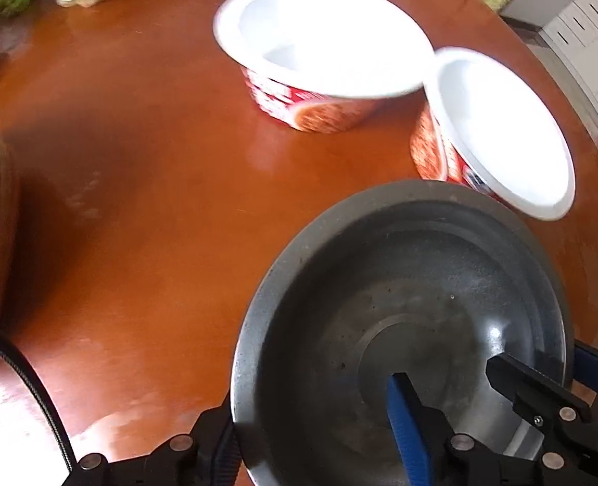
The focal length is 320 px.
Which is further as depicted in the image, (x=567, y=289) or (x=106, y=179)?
(x=567, y=289)

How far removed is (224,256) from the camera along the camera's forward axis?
149 mm

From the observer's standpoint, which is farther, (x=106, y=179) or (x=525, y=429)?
(x=106, y=179)

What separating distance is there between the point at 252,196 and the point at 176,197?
39mm

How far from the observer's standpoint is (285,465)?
9.0 cm

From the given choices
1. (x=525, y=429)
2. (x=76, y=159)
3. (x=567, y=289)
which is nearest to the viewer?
(x=525, y=429)

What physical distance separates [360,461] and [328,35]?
0.786ft

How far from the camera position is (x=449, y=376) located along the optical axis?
13.0 cm

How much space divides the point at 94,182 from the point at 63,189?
0.074 feet

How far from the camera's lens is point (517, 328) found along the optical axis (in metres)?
0.121

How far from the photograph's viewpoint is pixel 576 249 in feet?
0.609

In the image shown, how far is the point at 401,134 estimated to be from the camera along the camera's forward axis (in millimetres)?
184

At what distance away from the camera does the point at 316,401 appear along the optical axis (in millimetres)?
117

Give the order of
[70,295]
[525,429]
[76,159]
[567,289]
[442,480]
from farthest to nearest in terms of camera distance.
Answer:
[567,289] → [76,159] → [70,295] → [525,429] → [442,480]

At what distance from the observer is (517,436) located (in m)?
0.101

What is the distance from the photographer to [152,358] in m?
0.131

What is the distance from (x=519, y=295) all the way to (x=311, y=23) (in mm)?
196

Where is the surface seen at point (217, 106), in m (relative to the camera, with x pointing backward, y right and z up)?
(-0.172, -0.048, 0.081)

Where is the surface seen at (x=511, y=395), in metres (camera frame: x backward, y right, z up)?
(-0.100, 0.089, -0.060)

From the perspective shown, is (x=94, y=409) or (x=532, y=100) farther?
(x=532, y=100)

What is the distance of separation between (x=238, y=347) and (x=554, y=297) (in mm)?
129

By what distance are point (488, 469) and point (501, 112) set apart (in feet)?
0.665

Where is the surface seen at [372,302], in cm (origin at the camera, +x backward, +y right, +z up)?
(-13.0, 3.1, -2.5)
